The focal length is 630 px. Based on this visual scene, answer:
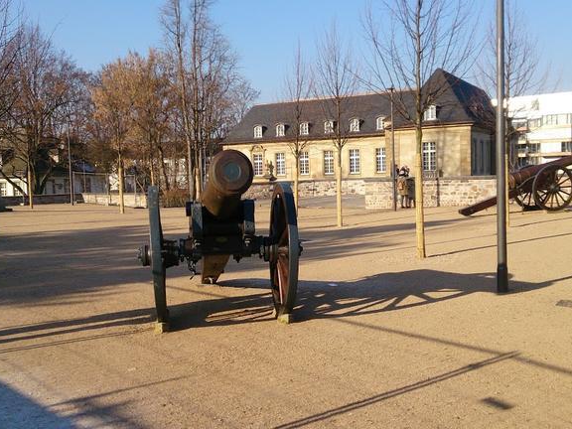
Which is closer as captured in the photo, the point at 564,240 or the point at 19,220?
the point at 564,240

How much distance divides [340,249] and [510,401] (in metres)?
10.0

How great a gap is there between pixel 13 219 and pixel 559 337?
25.1m

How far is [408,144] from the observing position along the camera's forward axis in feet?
157

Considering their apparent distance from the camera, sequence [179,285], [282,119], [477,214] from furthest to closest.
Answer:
[282,119] → [477,214] → [179,285]

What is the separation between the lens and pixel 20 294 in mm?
9613

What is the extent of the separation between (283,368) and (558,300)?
14.0ft

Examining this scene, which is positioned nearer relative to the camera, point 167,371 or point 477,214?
point 167,371

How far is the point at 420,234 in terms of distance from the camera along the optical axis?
39.6ft

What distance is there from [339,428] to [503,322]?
11.5ft

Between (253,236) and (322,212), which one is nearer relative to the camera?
(253,236)

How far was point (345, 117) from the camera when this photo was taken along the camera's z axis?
53.7 m

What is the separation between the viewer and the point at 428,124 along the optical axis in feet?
159

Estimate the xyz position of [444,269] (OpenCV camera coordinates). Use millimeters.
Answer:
(2711, 944, 10881)

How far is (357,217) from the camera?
83.1ft

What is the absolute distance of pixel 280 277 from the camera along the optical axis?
754 centimetres

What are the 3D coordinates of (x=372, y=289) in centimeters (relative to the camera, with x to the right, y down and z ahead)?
(127, 110, 927)

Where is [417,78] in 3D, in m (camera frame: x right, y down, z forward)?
(2.52, -2.60, 12.17)

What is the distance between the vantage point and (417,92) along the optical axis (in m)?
12.0

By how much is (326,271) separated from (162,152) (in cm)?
3624

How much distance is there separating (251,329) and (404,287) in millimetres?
3120

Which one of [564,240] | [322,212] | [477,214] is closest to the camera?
[564,240]

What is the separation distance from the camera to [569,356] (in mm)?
5639
